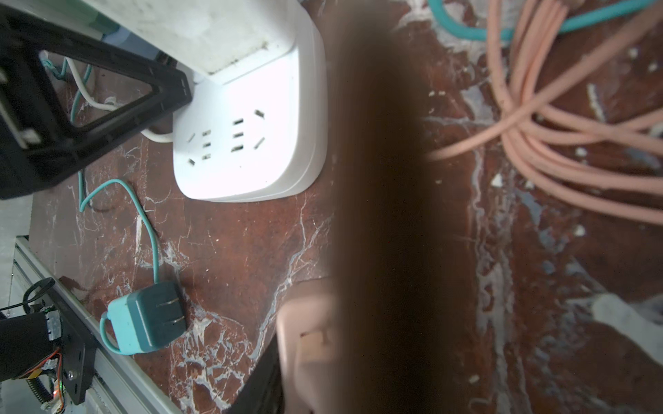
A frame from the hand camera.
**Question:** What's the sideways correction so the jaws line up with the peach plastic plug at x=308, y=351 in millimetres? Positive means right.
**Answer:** -3

